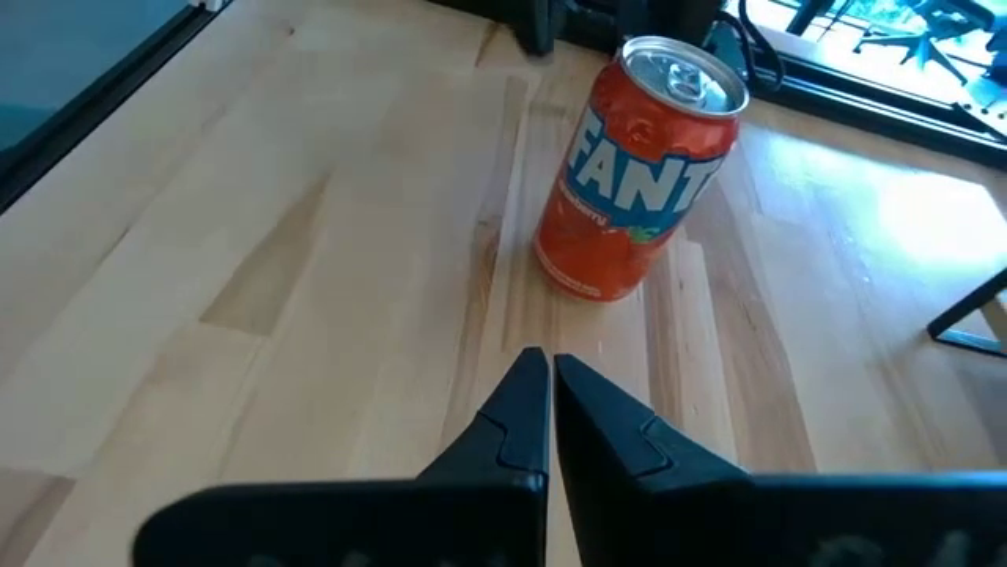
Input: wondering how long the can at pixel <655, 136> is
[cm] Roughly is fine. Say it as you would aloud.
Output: thirteen centimetres
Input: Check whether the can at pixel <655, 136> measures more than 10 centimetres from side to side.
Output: no
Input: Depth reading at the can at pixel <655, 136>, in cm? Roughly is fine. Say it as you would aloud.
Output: twenty-one centimetres
